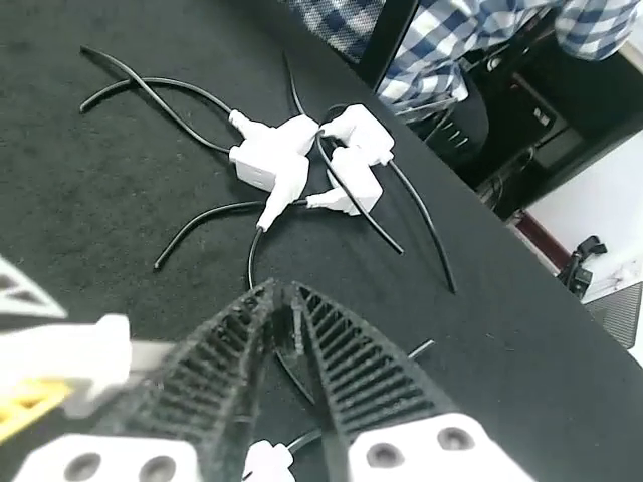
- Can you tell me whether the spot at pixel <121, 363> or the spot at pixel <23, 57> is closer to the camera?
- The spot at pixel <121, 363>
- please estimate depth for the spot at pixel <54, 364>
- Roughly 8.3 cm
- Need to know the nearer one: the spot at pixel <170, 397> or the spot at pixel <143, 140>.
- The spot at pixel <170, 397>
